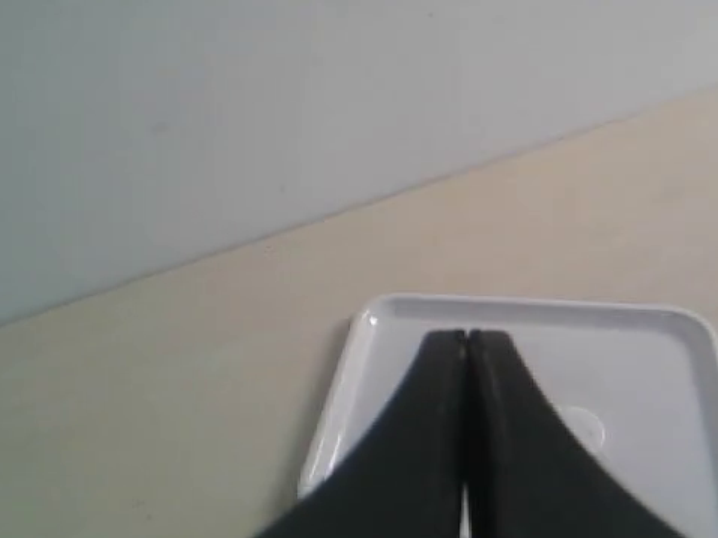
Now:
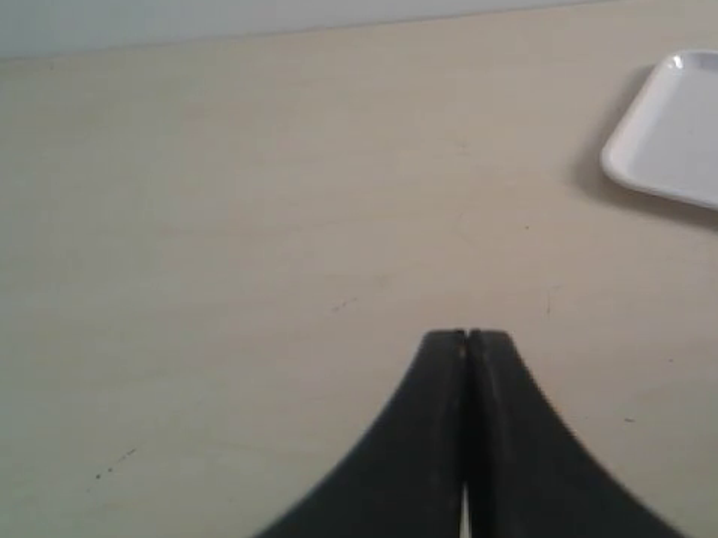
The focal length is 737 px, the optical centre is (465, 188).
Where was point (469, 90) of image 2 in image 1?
[151, 408]
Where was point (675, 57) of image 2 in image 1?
[368, 313]
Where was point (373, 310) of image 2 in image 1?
out of view
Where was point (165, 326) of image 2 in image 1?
out of view
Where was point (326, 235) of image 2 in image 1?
out of view
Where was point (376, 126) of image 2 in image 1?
[36, 500]
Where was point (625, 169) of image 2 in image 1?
hidden
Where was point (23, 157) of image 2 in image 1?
out of view
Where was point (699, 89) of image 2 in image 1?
[396, 349]
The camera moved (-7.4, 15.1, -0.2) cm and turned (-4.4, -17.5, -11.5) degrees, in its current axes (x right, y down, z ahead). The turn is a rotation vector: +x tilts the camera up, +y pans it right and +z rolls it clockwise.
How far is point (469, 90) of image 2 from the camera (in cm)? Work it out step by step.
Match in image 1: (151, 408)
Lens distortion: small
Corrected for the turn = (151, 408) rotated by (4.4, 17.5, 11.5) degrees = (367, 294)
Parallax in y = 294 - 90 = 204 px
Pixels from centre = 294 - 188 = 106 px
Depth = (focal length * move down - pixels from centre * move ahead) / parallax = (737 * 15.1 - 106 * (-0.2)) / 204 = (11128.7 - (-21.2)) / 204 = 11149.9 / 204 = 54.7 cm
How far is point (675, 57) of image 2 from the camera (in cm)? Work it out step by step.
Match in image 1: (368, 313)
Lens distortion: small
Corrected for the turn = (368, 313) rotated by (4.4, 17.5, 11.5) degrees = (576, 257)
Parallax in y = 257 - 57 = 200 px
Pixels from centre = 257 - 188 = 69 px
Depth = (focal length * move down - pixels from centre * move ahead) / parallax = (737 * 15.1 - 69 * (-0.2)) / 200 = (11128.7 - (-13.8)) / 200 = 11142.5 / 200 = 55.7 cm
